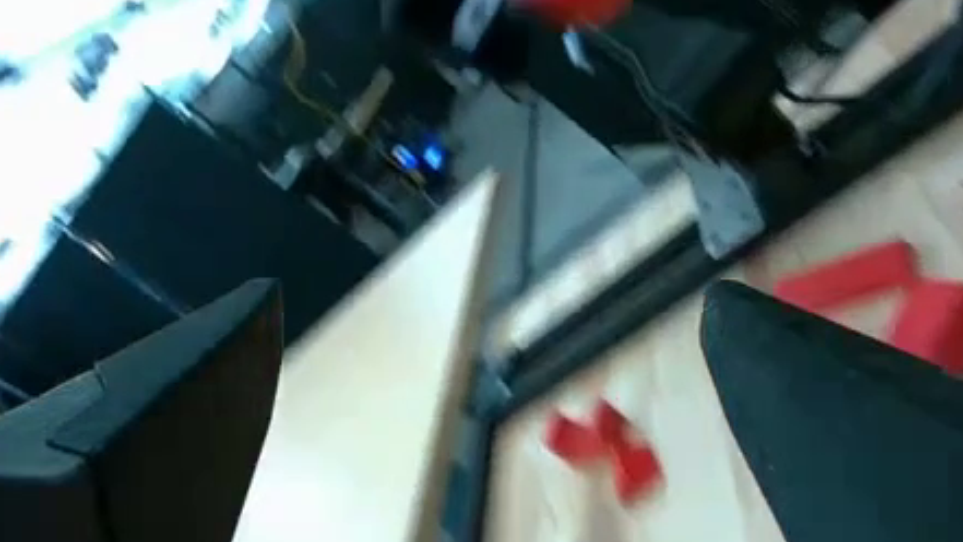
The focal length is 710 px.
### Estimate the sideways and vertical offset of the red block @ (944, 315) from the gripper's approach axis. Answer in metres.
right by 0.263 metres, then down by 0.136 metres

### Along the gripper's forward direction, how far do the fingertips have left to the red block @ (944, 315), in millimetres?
approx. 232 millimetres

